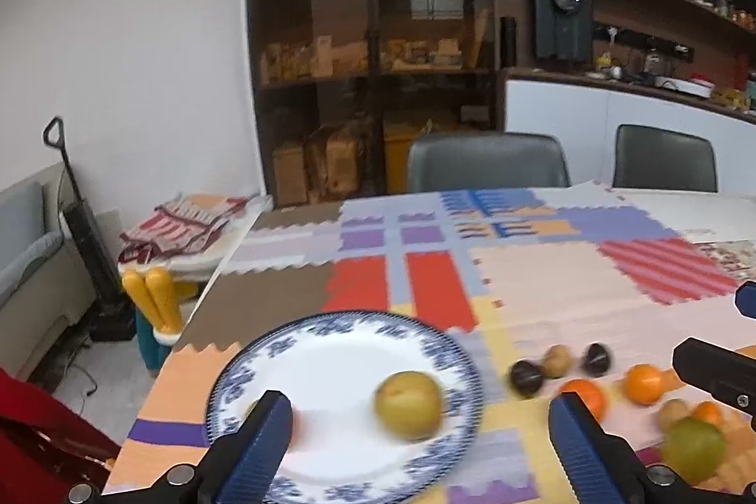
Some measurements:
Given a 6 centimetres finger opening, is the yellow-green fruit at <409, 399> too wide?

No.

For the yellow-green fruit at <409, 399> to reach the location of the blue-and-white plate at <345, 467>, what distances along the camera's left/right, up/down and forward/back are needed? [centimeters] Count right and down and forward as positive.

-4.4, 5.0, -0.2

